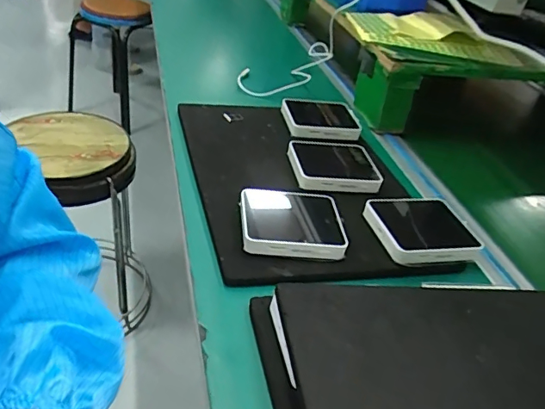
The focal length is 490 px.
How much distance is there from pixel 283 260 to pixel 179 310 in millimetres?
1070

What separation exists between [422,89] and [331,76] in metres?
0.248

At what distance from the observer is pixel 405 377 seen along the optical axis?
33.5 cm

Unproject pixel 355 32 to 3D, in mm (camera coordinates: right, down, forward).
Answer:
(126, -265, 769)

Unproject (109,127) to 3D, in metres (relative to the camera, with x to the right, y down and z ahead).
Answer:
(-0.376, -0.177, 1.117)

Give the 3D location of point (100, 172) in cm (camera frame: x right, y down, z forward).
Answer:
(-35.6, -6.6, 99.6)

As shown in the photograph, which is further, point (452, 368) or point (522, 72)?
point (522, 72)

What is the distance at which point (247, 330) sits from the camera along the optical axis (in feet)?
1.289

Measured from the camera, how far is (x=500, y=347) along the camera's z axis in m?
0.361

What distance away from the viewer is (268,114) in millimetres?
719

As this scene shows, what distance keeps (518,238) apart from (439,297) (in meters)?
0.289

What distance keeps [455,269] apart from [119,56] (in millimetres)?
1840

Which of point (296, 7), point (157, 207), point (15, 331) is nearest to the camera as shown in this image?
point (15, 331)

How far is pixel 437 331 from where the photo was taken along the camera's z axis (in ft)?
1.210

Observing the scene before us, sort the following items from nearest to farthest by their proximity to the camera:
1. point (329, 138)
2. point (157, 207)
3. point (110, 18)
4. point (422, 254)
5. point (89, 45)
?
point (422, 254) < point (329, 138) < point (110, 18) < point (157, 207) < point (89, 45)

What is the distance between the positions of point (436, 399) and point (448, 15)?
0.719 meters

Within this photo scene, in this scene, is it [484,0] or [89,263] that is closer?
[89,263]

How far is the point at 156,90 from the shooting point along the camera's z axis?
2398 millimetres

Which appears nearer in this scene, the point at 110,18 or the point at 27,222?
the point at 27,222

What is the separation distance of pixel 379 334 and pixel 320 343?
45mm

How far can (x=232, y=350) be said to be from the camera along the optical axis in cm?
37.8

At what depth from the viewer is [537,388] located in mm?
344

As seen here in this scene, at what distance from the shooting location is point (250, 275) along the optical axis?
43.5 centimetres
